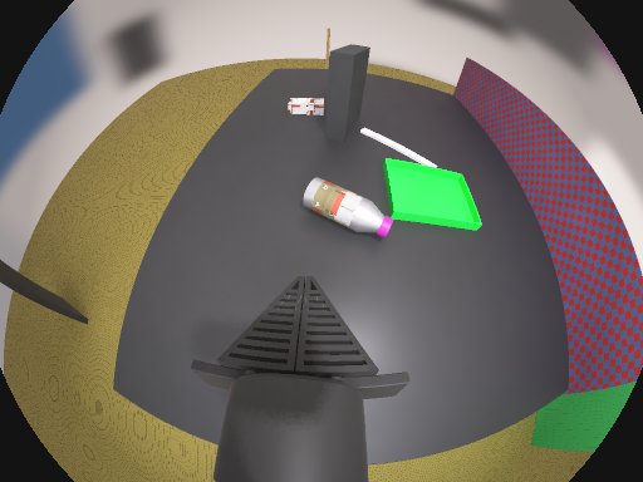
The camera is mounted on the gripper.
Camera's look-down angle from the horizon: 60 degrees
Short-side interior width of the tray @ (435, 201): 12.5 centimeters
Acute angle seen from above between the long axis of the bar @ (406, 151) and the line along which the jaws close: 38 degrees
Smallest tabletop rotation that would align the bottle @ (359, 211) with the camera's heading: 63 degrees
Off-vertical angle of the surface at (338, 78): 0 degrees
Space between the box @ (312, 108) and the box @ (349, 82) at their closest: 4.4 centimeters
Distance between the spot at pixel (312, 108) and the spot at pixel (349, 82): 19.1 centimeters
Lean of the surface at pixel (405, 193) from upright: 90 degrees
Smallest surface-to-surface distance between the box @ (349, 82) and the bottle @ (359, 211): 16.0 centimeters
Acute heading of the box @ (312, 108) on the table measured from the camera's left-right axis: 4 degrees
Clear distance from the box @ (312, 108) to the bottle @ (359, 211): 28.1 centimeters
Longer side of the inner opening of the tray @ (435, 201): 17.2 centimeters
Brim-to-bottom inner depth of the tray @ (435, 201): 1.6 centimeters
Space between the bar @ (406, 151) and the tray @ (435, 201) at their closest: 1.0 centimeters
